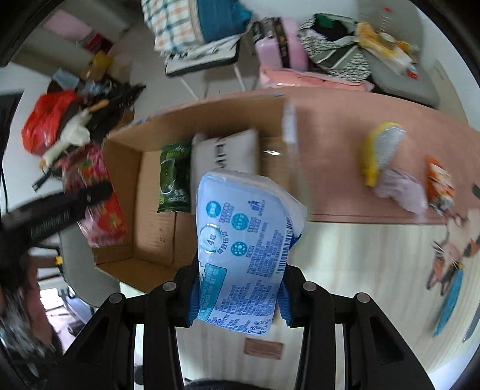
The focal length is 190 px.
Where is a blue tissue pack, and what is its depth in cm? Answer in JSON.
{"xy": [243, 240], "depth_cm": 8.5}
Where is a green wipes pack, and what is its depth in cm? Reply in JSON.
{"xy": [174, 177], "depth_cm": 28.0}
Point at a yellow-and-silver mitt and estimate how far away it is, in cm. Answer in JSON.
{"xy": [384, 147], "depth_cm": 19.5}
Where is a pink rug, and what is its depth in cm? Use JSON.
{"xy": [345, 120], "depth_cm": 24.4}
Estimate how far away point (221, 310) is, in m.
0.090
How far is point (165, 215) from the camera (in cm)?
32.6
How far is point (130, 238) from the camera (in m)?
0.339
